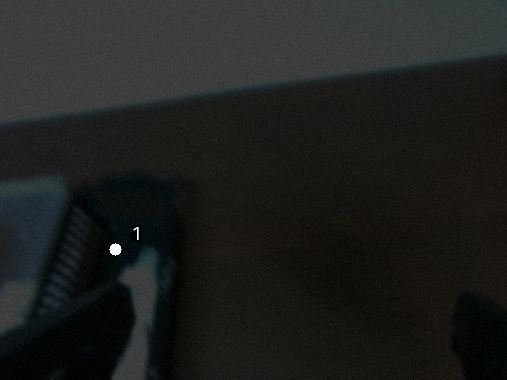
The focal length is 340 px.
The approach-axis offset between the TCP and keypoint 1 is 30 cm.
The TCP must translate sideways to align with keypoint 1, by 23 cm to the left.
